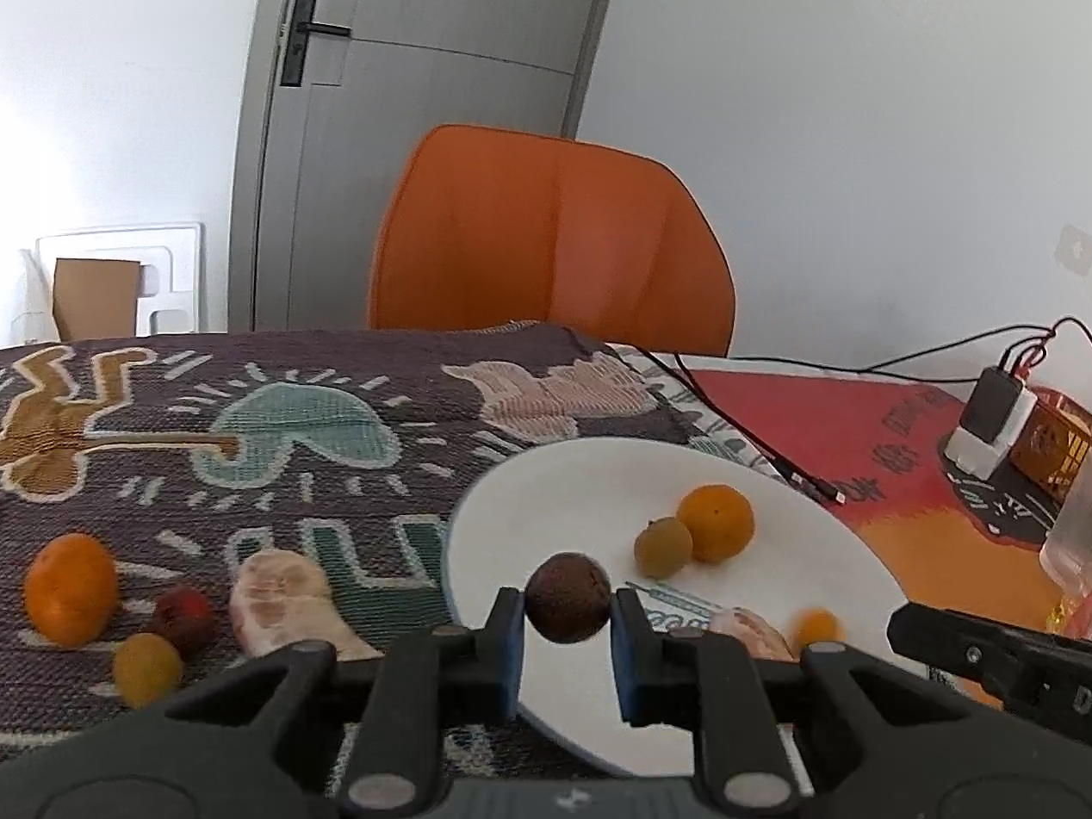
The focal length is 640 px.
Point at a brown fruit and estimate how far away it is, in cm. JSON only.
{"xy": [666, 542], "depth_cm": 28.4}
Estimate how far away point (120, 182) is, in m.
1.15
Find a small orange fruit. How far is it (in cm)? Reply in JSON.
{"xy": [72, 577], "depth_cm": 17.3}
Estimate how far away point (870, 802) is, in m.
0.05
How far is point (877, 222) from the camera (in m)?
0.86
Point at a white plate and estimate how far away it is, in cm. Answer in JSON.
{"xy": [575, 495], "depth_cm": 30.3}
